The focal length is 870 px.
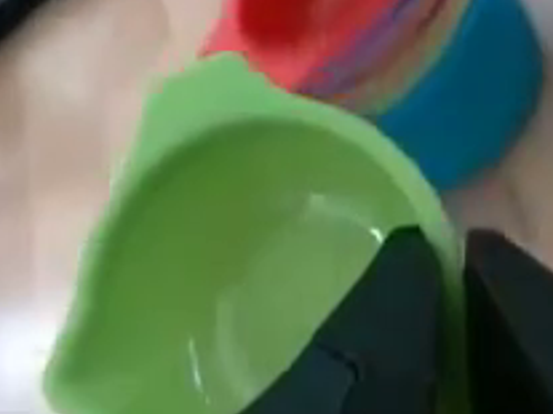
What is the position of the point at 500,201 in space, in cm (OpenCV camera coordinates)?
(6.5, -0.2, 24.2)

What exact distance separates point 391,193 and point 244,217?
0.97 inches

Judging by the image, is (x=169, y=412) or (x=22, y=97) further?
(x=22, y=97)

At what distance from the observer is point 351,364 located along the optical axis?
0.227 ft

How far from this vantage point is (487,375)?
8.7 cm

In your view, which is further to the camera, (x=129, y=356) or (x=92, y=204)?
(x=92, y=204)

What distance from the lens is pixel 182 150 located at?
11.7cm

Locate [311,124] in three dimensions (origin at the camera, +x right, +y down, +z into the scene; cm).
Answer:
(0.5, -1.1, 11.1)

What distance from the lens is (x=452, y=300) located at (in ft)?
0.306

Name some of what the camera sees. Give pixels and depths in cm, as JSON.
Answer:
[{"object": "green cup", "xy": [223, 287], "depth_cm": 12.6}]

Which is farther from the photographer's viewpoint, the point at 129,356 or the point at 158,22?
the point at 158,22

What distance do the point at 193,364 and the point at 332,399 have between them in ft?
0.209

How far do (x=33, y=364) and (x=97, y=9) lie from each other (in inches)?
7.30

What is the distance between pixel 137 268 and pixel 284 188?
23mm

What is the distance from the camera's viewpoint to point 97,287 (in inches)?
4.68

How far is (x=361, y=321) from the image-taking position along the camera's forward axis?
7.7 cm

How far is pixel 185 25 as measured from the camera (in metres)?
0.385

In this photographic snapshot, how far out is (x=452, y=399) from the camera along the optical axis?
0.092 meters
